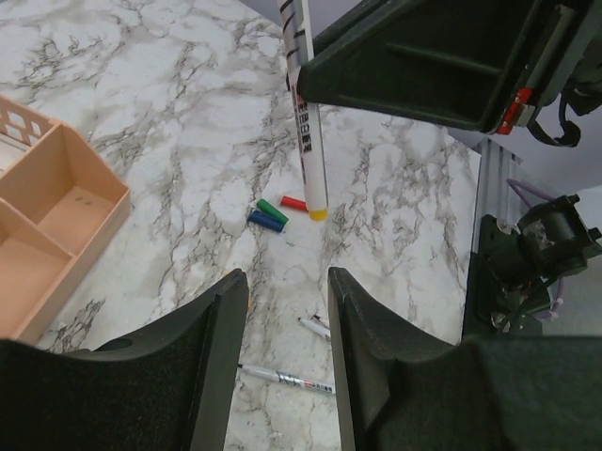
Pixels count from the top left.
Considering only straight-line distance, is the orange plastic organiser at (63, 199) more than 41 cm from the gripper's fingertips?
A) Yes
B) No
B
To get to the blue cap at (260, 218) in this view, which way must the orange plastic organiser at (63, 199) slide, left or right?
A) right
B) left
A
